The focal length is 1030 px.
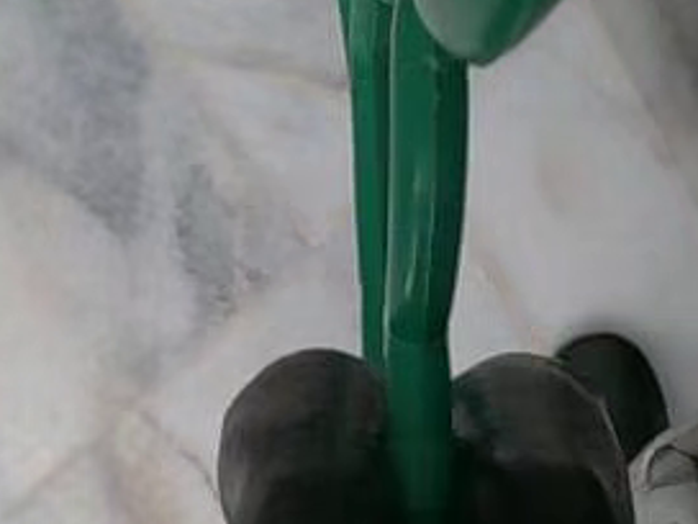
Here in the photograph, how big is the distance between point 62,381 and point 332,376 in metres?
0.605

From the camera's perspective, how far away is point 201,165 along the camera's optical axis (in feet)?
2.097

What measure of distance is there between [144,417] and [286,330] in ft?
0.359

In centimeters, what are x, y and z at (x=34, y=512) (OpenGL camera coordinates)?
(-20.9, -16.6, -66.8)

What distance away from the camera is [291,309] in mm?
633

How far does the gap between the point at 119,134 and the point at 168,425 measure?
184 mm

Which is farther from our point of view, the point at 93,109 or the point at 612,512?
the point at 93,109

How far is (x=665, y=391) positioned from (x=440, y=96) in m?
0.561

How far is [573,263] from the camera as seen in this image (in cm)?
60.7

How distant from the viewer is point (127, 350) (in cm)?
65.2

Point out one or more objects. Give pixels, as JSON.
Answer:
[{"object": "green hanger", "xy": [406, 134]}]

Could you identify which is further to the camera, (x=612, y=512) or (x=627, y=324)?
(x=627, y=324)

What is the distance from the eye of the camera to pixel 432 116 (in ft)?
0.252

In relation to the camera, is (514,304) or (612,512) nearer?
(612,512)

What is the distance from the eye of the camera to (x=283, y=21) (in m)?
0.629

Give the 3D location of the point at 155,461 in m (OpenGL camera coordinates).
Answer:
(-0.125, -0.127, -0.651)

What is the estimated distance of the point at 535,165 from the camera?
60.8 centimetres

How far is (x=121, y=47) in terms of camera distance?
2.117 feet
